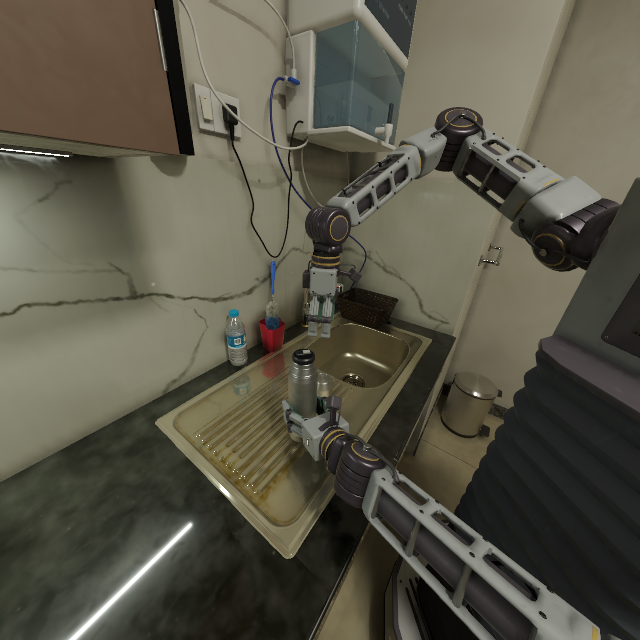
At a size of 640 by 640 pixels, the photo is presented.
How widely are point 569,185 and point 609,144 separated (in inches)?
48.45

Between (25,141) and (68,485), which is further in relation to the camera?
(68,485)

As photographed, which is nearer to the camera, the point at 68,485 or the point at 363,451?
the point at 363,451

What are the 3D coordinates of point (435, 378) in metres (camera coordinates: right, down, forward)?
(0.399, 0.202, 0.878)

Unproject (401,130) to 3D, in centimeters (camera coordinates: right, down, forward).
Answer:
(32.4, -75.3, 101.0)

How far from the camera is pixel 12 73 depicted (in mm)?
219

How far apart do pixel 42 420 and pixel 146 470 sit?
9.44 inches

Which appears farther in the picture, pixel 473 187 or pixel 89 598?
pixel 473 187

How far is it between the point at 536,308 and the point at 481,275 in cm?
35.5

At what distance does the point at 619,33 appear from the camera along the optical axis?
41.30 inches

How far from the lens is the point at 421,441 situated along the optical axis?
64.60 inches

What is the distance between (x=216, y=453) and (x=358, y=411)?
0.383 metres

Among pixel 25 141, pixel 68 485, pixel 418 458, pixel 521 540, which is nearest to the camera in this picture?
pixel 25 141

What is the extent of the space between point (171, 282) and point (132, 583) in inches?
22.95

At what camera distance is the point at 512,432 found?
1.524 ft

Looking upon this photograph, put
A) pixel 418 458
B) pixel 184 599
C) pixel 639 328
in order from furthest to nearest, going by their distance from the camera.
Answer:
pixel 418 458
pixel 184 599
pixel 639 328

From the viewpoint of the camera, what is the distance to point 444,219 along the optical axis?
3.347 ft

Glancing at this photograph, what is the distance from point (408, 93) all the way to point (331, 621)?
1.982 metres

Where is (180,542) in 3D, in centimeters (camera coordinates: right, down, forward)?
(-24.2, 38.6, 44.0)

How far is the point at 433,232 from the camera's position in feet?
3.475

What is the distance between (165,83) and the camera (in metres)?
0.305

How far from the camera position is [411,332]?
116.6 centimetres

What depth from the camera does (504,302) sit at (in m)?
1.600
